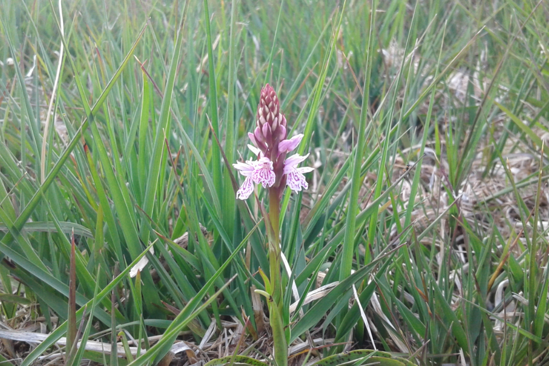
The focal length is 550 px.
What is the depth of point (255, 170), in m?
0.249
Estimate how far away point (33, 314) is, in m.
0.330
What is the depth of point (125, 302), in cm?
31.7
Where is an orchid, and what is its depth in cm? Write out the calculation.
Pixel: (271, 151)
Edges: (268, 84), (273, 190)
Size in the image = √((273 − 268)² + (190 − 84)²) = 106 px
Actual size ≈ 4.8 cm
Depth = focal length × actual size ÷ size in the image = 550 × 4.8 ÷ 106 = 24.9 cm
